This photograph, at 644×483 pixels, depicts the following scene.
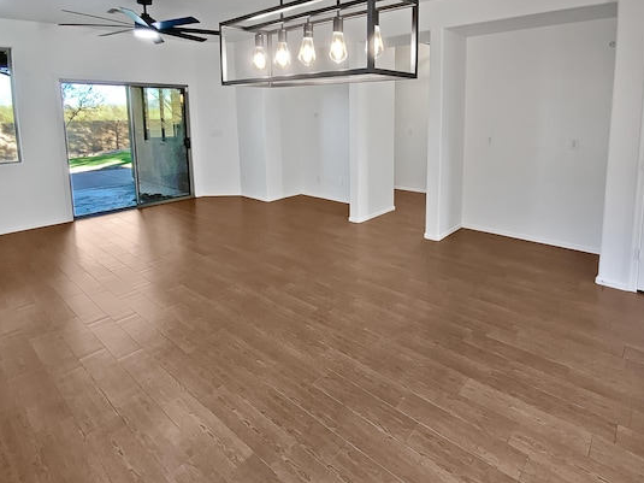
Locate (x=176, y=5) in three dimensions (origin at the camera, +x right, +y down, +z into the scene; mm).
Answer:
(-1626, -2646, 5085)

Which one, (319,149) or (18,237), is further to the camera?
(319,149)

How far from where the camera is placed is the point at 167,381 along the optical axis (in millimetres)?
2801

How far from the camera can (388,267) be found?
4.63 metres

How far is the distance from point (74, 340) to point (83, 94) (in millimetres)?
5048

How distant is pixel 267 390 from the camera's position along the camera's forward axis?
268 centimetres

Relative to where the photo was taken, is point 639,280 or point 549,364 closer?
point 549,364

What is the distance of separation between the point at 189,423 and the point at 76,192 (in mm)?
7871

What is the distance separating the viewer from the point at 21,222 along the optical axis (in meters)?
6.34

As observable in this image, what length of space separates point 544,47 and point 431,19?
1.30 metres

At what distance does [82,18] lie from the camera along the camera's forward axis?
18.8ft

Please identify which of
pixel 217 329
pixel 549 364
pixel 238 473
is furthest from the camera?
pixel 217 329

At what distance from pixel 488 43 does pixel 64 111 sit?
5.82m

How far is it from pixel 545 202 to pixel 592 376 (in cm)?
299

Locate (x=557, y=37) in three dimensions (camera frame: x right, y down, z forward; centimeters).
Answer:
(257, -222, 475)

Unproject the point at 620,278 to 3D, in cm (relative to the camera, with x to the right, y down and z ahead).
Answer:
(270, 34, 395)

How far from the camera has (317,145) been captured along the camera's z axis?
8093mm

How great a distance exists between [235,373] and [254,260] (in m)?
2.19

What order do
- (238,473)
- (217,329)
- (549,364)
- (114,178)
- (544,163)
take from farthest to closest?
(114,178) > (544,163) > (217,329) > (549,364) > (238,473)

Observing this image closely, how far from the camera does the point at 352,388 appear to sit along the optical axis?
2678 mm

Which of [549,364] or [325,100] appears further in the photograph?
[325,100]

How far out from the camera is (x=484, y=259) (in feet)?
15.8

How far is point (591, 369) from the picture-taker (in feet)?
9.07
